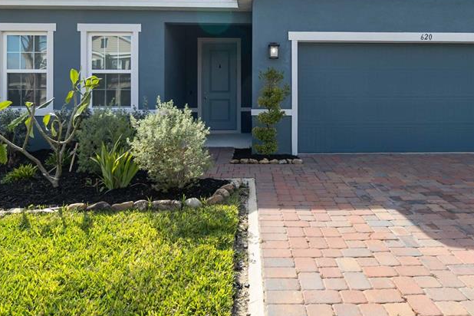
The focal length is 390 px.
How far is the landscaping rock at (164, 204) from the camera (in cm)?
429.3
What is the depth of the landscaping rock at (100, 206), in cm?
426.6
